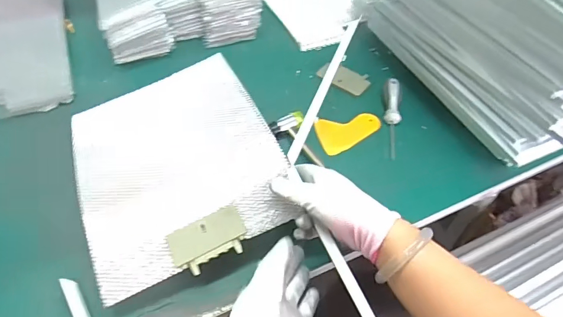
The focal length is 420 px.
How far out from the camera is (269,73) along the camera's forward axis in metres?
0.76

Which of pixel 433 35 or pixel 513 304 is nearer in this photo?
pixel 513 304

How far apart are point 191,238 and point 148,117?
0.697ft

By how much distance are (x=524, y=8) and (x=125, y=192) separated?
49.8cm

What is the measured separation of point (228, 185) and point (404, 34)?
356mm

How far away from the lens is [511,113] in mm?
522

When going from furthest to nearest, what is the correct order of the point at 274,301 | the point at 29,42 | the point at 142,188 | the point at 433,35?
the point at 29,42, the point at 433,35, the point at 142,188, the point at 274,301

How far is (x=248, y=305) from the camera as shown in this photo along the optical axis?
0.36m

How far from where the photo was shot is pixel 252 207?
1.627 ft

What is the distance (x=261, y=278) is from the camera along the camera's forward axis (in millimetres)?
375

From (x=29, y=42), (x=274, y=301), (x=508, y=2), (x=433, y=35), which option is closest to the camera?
(x=274, y=301)

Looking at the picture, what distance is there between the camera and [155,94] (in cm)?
63.4

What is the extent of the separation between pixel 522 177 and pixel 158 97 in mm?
538

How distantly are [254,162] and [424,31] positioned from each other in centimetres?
31.1

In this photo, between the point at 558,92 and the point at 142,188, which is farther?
the point at 142,188

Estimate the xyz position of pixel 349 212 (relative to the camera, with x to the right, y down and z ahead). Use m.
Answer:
(0.072, 0.057, 0.440)

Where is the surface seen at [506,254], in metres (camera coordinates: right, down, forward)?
(0.420, 0.179, 0.783)

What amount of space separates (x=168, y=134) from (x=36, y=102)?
24.4 cm

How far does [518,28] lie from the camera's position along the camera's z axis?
1.511 ft

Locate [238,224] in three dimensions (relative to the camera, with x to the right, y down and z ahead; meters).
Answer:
(-0.049, 0.076, 0.484)

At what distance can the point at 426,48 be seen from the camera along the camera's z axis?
60.7 cm

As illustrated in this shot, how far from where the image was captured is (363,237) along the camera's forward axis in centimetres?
43.1

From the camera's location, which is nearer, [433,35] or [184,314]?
[184,314]
